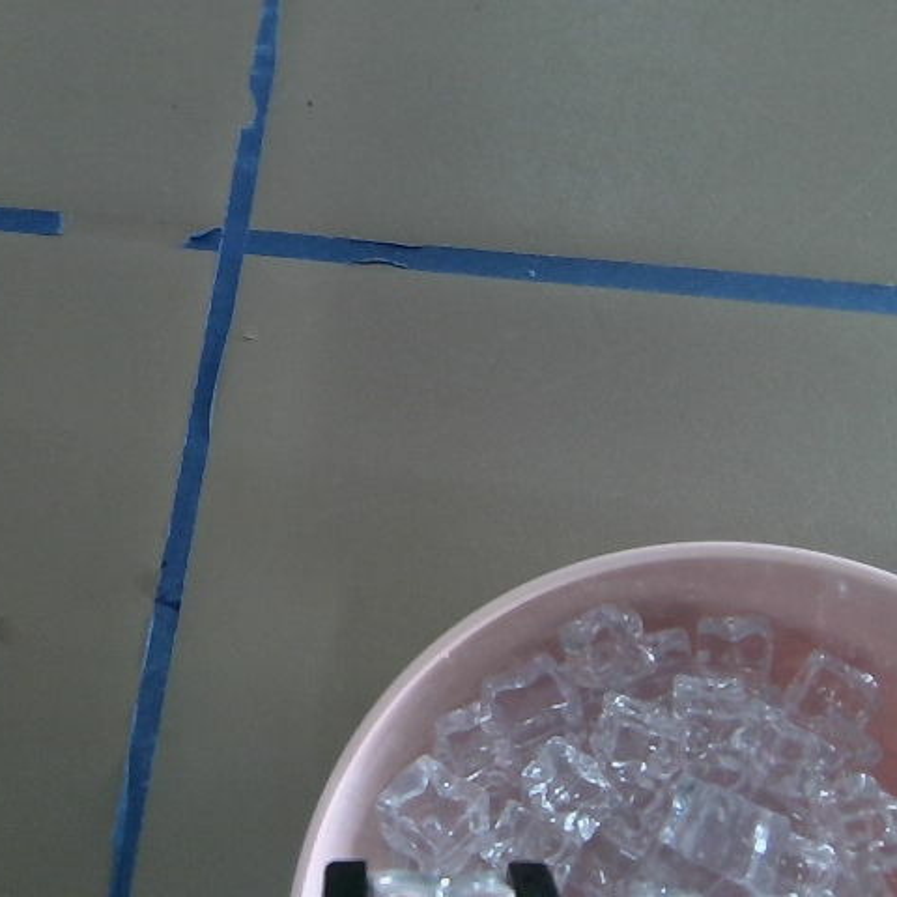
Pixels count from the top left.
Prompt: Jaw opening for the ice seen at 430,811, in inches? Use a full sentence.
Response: The real width of the ice seen at 430,811 is roughly 1.3 inches.

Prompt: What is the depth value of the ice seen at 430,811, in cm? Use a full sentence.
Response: The ice seen at 430,811 sits 24.9 centimetres from the camera.

